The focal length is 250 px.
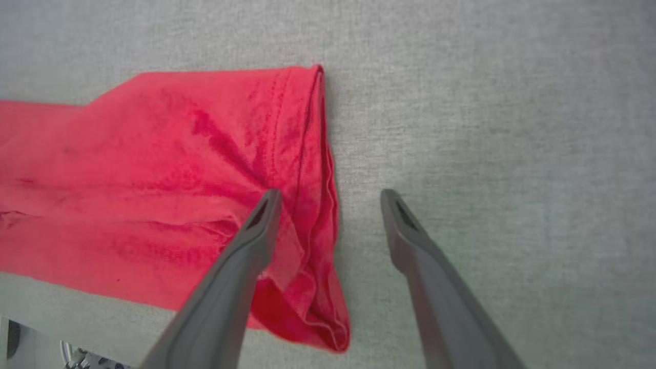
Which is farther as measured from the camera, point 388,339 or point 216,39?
point 216,39

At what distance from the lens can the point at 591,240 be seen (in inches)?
3.83

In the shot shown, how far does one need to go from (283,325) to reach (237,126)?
0.336ft

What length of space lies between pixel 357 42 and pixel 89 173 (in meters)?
0.181

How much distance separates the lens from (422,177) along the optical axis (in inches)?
4.44

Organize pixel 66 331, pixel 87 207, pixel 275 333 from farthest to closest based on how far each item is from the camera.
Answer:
pixel 66 331 > pixel 87 207 > pixel 275 333

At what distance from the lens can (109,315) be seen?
17.4 cm

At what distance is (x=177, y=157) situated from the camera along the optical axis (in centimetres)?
13.6

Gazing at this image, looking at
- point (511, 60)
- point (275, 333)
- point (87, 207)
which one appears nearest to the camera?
point (511, 60)

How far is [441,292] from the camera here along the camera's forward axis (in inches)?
2.47

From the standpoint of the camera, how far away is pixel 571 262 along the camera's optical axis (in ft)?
0.325

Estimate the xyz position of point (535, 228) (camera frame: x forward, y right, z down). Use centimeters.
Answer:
(10.2, 8.8, 2.0)

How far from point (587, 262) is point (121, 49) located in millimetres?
281

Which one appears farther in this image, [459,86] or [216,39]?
[216,39]

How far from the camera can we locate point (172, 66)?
0.484ft

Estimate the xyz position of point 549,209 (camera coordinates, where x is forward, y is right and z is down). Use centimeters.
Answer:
(10.1, 9.3, 1.1)

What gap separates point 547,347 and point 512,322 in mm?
18

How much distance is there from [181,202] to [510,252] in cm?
16.3

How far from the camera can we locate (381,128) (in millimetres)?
117

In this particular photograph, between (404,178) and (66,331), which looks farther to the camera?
(66,331)

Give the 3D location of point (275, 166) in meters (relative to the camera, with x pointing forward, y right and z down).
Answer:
(0.118, -0.024, -0.008)

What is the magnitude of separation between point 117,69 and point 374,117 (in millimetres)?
173

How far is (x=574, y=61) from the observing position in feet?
0.328
